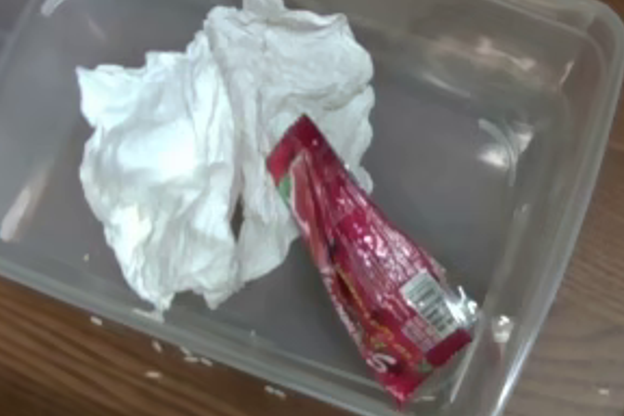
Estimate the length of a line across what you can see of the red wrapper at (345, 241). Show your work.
True size ≈ 13.2 cm
Edge pixels: (274, 151), (442, 365)
Size in the image = √((442 − 274)² + (365 − 151)²) = 272 px
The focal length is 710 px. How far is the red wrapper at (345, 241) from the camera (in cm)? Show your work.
Distance from the camera = focal length × true size ÷ size in the image = 710 × 13.2 ÷ 272 = 34.5 cm
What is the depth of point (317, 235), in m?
0.335
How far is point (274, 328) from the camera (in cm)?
35.9
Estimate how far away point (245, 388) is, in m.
0.359
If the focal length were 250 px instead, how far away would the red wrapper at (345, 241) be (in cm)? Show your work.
Distance from the camera = focal length × true size ÷ size in the image = 250 × 13.2 ÷ 272 = 12.1 cm
